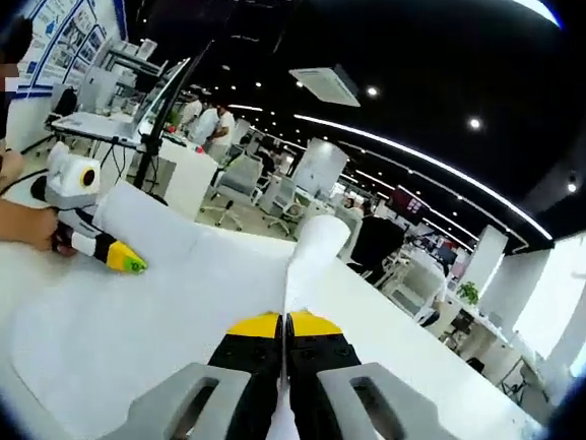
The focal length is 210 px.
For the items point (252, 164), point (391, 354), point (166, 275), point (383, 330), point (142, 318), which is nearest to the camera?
point (142, 318)

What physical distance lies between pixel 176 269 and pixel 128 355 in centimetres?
17.6

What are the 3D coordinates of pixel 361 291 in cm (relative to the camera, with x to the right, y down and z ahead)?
(25.2, 26.1, 73.1)

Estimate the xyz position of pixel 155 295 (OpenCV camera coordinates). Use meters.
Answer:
(-0.198, 0.111, 0.252)

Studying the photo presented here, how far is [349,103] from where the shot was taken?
299.4 cm

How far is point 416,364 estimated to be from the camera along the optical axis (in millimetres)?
398

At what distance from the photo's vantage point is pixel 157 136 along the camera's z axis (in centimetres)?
55.9

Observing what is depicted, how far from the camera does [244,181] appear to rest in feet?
9.496

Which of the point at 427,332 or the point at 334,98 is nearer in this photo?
the point at 427,332

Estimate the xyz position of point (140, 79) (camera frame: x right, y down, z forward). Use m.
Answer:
(-2.986, -2.792, 2.732)

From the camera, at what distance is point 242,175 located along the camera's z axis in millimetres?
2881

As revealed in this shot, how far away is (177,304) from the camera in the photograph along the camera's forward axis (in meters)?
0.263

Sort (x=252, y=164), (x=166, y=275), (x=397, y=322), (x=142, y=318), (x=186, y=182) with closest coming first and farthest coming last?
(x=142, y=318)
(x=166, y=275)
(x=397, y=322)
(x=186, y=182)
(x=252, y=164)

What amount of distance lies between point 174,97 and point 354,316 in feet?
2.809

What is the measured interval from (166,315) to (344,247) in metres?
1.707

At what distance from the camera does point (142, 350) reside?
0.163 metres

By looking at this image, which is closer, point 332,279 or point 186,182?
point 332,279

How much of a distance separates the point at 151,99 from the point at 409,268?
242.5 cm

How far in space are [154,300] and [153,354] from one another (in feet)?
0.303

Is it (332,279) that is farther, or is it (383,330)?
(332,279)

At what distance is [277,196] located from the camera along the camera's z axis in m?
4.026

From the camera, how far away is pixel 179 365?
176mm

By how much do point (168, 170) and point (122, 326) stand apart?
73.06 inches
